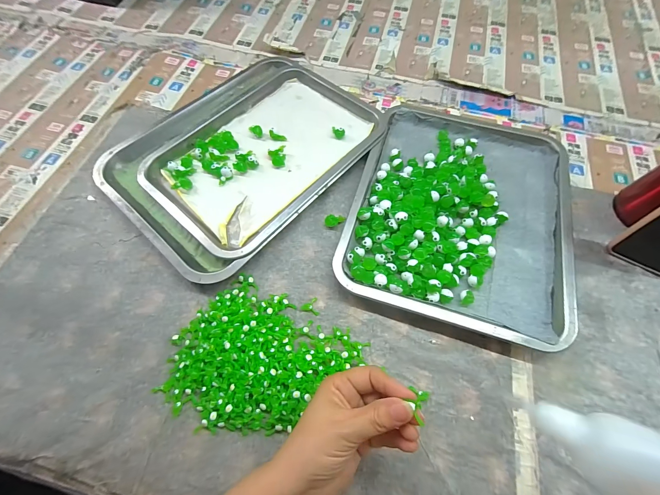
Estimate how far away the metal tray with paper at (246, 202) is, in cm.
41.0
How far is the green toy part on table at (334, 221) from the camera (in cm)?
36.3
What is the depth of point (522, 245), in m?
0.355
